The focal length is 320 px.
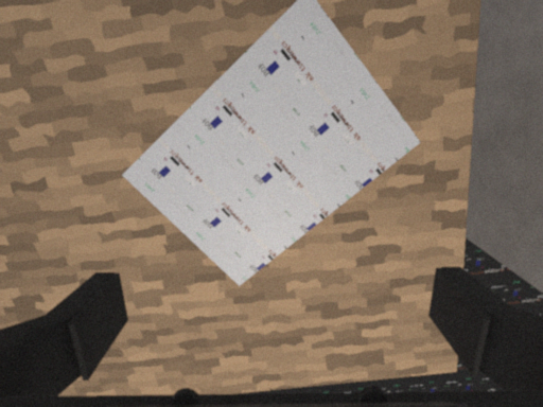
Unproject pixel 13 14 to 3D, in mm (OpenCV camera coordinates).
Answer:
(-274, -201, 338)

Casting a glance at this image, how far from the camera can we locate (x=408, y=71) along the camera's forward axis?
0.355 m

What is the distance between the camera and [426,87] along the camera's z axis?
1.181ft

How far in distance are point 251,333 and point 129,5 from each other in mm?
436

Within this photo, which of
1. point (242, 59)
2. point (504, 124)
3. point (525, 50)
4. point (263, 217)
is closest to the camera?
point (242, 59)

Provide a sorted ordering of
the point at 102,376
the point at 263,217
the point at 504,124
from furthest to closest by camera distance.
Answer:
the point at 504,124 > the point at 102,376 > the point at 263,217

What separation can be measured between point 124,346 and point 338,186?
0.390 m

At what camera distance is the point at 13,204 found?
1.326ft

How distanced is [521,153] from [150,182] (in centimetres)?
72.1

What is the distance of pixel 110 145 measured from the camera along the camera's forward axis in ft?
1.250

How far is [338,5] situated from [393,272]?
1.093 feet

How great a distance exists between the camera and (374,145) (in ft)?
1.248

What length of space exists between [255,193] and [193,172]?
8.0 centimetres

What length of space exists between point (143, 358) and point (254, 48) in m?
0.460

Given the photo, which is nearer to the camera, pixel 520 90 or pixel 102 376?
pixel 102 376

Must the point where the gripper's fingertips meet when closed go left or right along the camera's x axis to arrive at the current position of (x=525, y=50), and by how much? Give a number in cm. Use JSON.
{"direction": "right", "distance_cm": 48.9}

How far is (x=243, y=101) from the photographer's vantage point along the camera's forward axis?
0.365 m

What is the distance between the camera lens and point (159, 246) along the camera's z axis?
1.386 feet

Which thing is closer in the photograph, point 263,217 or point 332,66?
point 332,66

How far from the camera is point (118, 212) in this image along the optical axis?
1.337 feet

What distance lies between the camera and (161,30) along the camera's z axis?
1.123 feet

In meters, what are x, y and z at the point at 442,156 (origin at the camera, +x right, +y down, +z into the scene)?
(0.207, -0.057, 0.384)

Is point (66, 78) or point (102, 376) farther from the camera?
point (102, 376)

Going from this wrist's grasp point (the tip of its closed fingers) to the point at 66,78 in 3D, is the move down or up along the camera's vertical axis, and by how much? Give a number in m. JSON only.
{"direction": "up", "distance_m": 0.171}

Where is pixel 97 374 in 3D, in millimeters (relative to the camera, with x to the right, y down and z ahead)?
(-269, 264, 491)

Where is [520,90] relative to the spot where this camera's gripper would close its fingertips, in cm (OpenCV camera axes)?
(49.8, -25.8, 53.2)

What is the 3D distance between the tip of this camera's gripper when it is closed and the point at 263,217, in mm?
301
